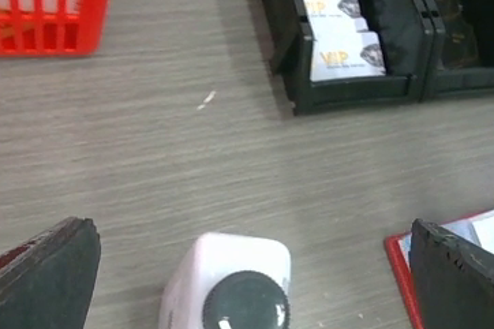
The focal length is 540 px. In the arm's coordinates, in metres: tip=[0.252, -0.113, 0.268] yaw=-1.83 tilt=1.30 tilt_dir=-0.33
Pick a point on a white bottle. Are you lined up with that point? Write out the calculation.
White bottle: pixel (229, 321)
Spot straight below the gripper: (201, 292)
Gap right in the picture: about 0.010 m
Gap up in the picture: about -0.014 m
Picture right, in the arm's axes = (cos(yaw), sin(yaw)) = (cos(-1.83), sin(-1.83)) = (-0.256, -0.967)
Picture up, in the arm's axes = (-sin(yaw), cos(yaw)) = (0.967, -0.256)
Move = gap right * picture right + gap up * picture up = 0.010 * (-0.256, -0.967) + (-0.014) * (0.967, -0.256) = (-0.016, -0.006) m
New position = tip + move = (0.252, -0.113) + (-0.016, -0.006) = (0.236, -0.119) m
Length of the move = sqrt((-0.016)^2 + (-0.006)^2) = 0.017 m
Lined up (within 0.02 m)? 0.017 < 0.02, so yes
